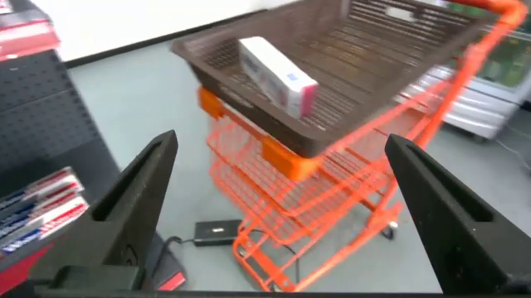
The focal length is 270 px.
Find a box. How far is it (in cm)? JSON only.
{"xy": [283, 81], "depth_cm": 41.4}
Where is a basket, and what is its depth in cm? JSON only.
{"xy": [366, 50], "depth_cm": 55.1}
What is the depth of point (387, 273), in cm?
100.3
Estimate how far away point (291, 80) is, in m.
0.413
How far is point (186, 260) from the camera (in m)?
1.091
